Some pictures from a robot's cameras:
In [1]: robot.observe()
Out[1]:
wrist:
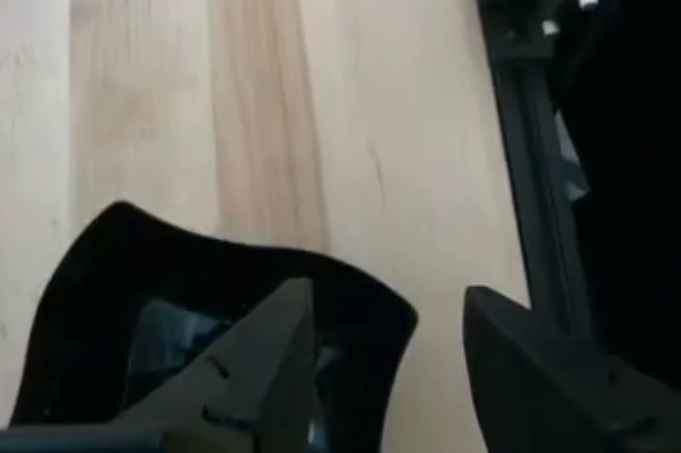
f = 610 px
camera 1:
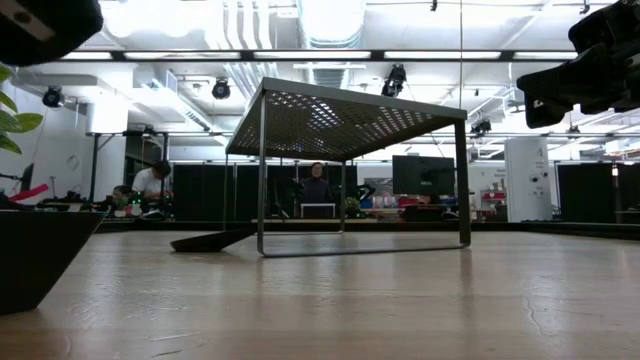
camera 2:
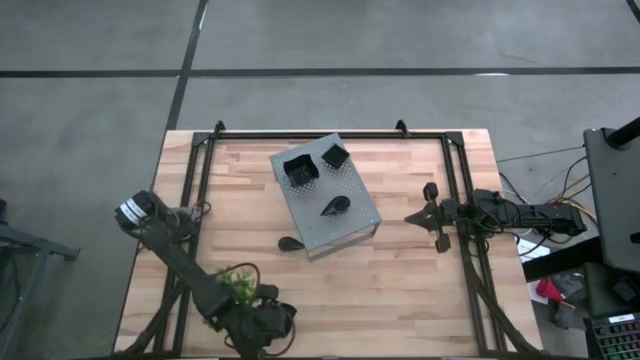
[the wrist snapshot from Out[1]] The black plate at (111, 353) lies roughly 4.6 inches from the fingertips.
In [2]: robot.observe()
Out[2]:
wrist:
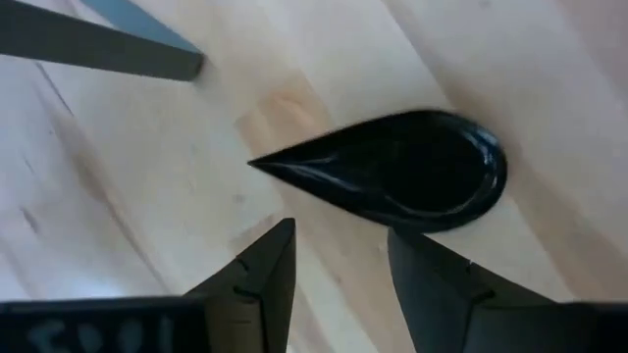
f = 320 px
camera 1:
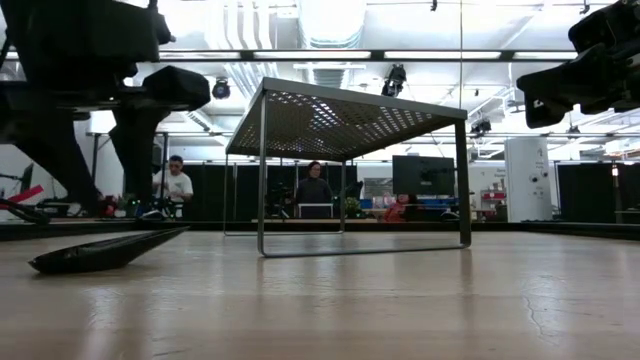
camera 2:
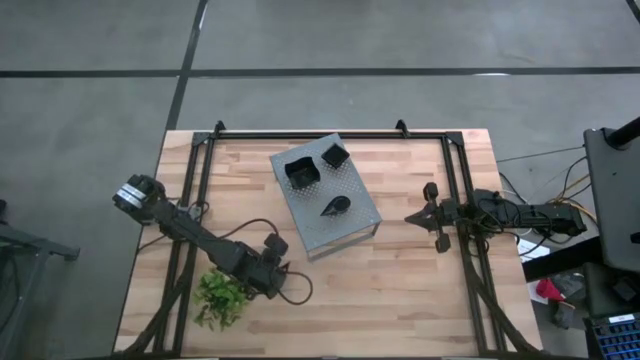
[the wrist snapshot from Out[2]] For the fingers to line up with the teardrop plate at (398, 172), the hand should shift 0.9 inches right.
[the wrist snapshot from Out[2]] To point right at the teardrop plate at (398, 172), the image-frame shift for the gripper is up.
